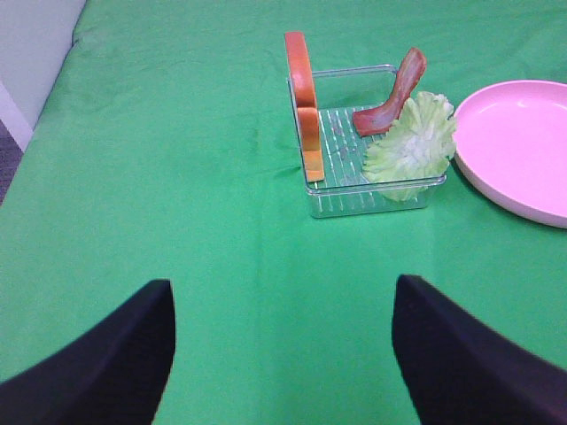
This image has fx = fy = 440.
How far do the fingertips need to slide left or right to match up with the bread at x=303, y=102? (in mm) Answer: 24 mm to the right
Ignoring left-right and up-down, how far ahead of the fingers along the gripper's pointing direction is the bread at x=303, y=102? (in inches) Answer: ~11.8 in
